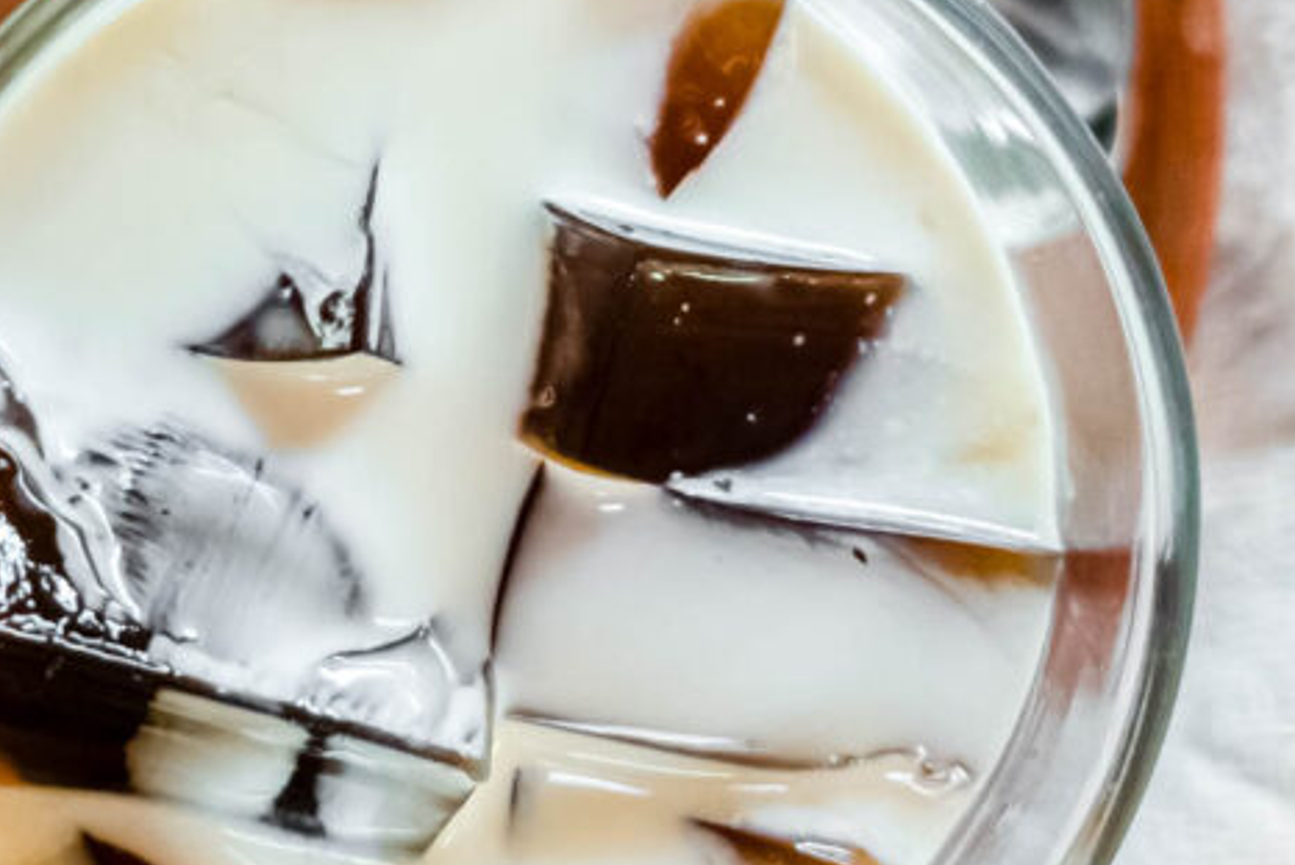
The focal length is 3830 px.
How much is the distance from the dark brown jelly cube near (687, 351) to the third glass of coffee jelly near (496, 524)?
About 1.6 cm
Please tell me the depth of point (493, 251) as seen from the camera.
About 23.0 cm
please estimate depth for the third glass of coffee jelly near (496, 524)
About 22.9 cm
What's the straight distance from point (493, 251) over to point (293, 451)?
About 1.7 cm
